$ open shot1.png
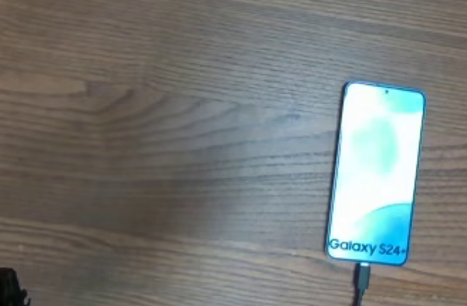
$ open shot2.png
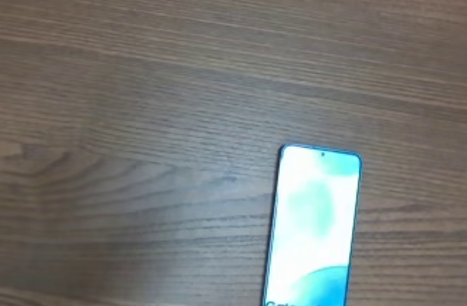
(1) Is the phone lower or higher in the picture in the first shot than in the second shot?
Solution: higher
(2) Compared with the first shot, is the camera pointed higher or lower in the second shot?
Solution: higher
